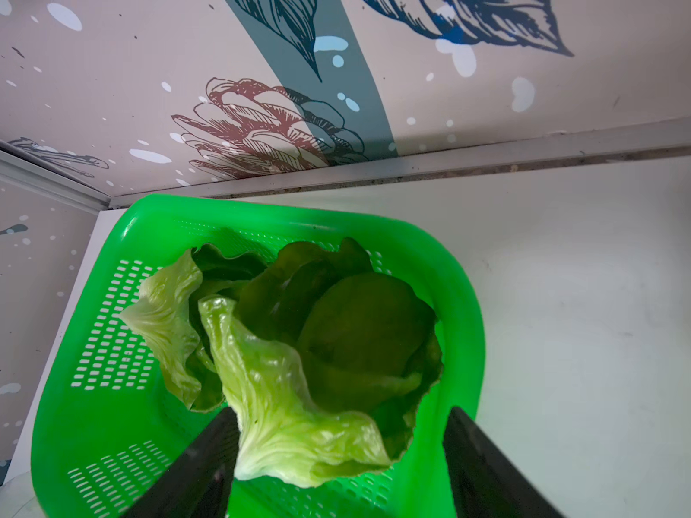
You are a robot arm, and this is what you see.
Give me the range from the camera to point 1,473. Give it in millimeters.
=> 497 millimeters.
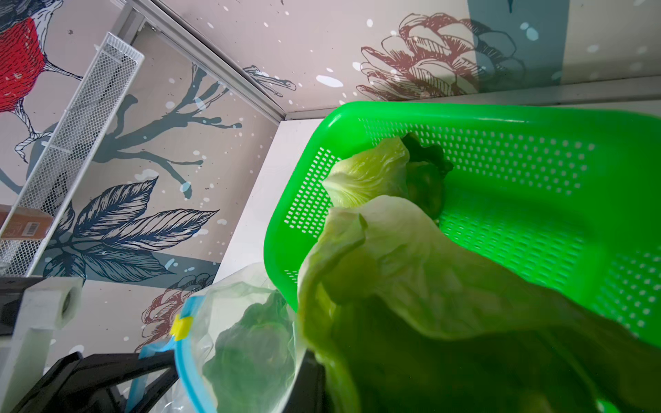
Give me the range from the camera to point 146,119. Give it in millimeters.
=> 527 millimeters.
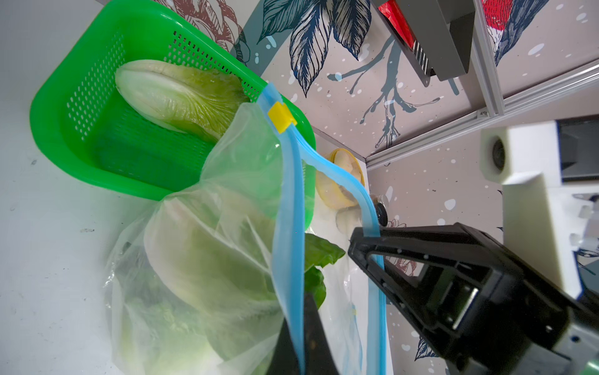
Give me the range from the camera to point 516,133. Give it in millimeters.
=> 116 millimeters.
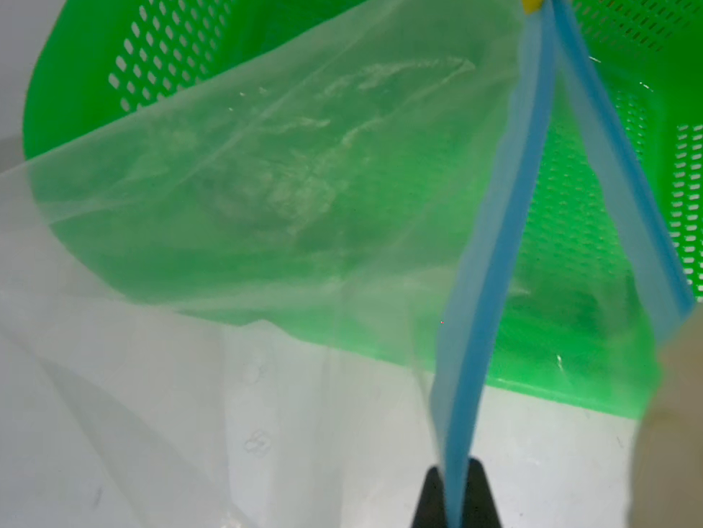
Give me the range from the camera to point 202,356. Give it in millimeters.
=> 277 millimeters.
